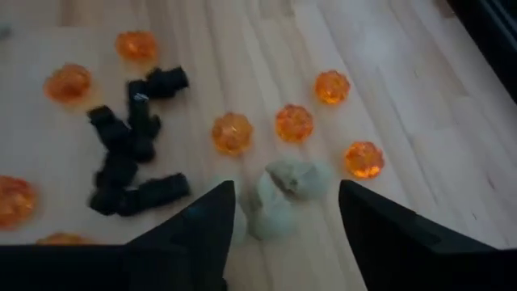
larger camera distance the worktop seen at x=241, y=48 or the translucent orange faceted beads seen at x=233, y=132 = worktop
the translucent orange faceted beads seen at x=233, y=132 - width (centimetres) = 2.2
